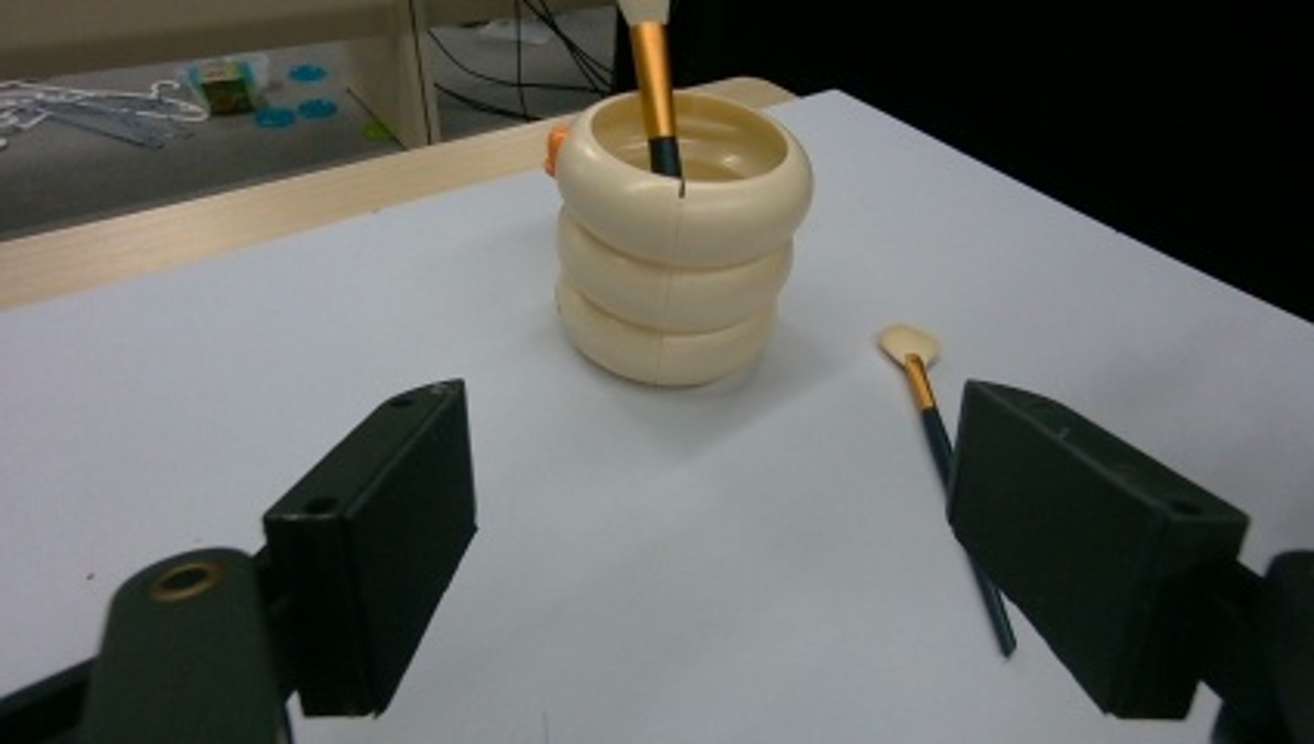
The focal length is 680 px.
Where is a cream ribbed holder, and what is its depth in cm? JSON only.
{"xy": [674, 246], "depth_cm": 24.5}
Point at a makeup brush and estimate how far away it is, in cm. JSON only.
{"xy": [658, 100], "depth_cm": 27.1}
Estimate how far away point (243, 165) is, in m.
1.719
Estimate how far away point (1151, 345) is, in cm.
36.1
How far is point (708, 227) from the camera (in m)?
0.239
